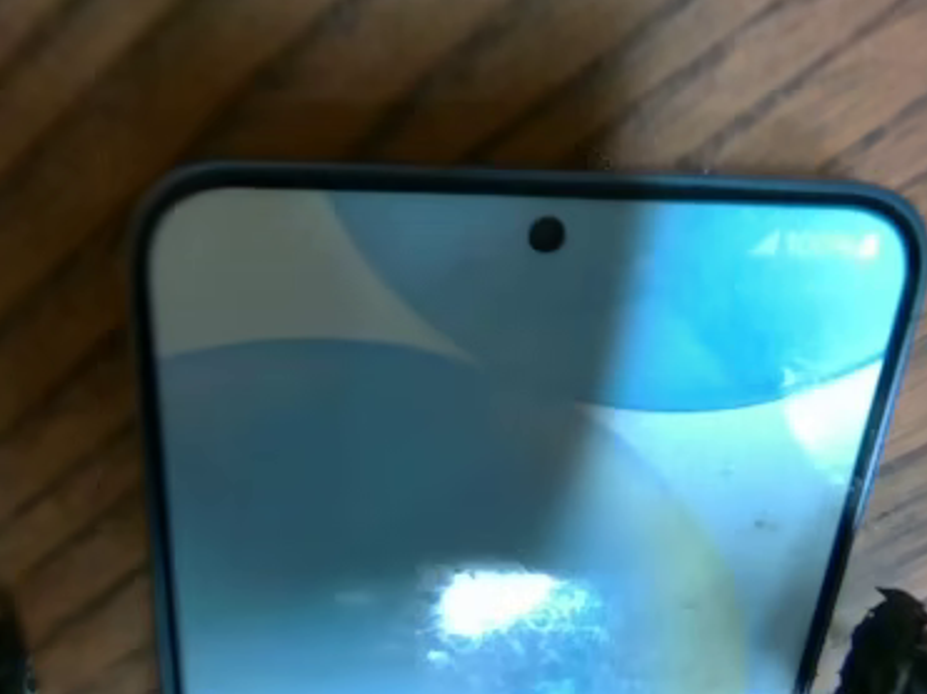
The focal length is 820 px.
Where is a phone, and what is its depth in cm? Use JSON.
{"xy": [523, 383], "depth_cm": 8.5}
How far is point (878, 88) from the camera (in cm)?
7.9
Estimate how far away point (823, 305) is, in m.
0.084
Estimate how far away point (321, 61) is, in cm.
7.4
